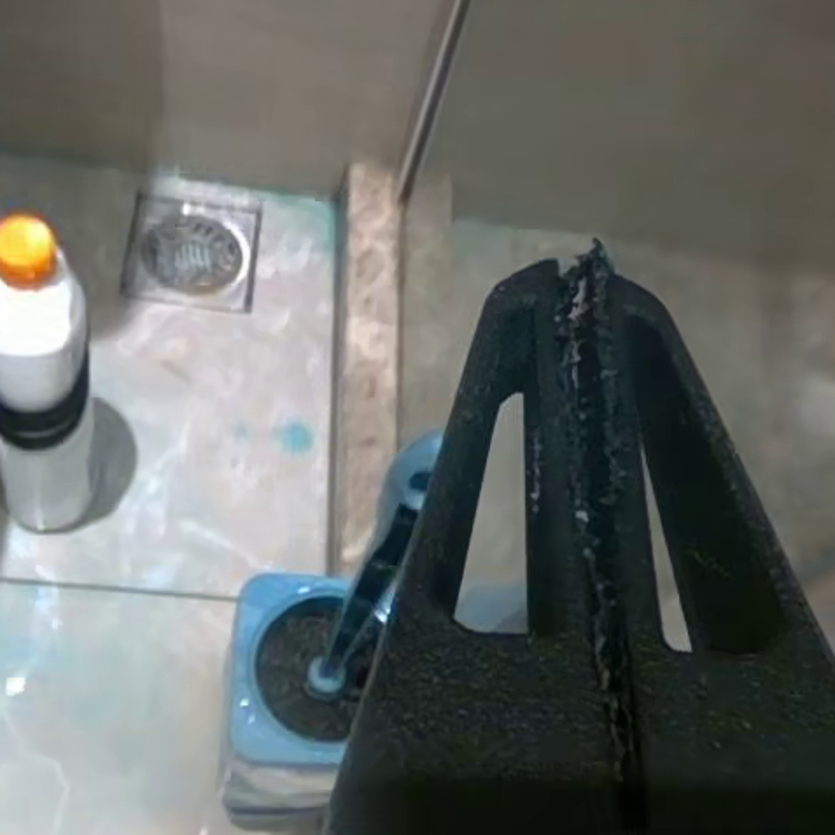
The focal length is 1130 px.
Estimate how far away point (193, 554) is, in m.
0.775
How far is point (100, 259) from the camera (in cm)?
87.6
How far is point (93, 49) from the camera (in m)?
0.821
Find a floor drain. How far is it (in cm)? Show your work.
Location: (186, 265)
Edge pixels: (130, 245), (250, 260)
Size in pixels = √((250 - 130)² + (260 - 245)²) = 121 px
Physical size ≈ 9.4 cm
Distance from the camera = focal length · physical size / size in pixels = 1130 · 9.4 / 121 = 87.8 cm
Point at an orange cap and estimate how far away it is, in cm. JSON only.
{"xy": [23, 247], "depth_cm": 56.6}
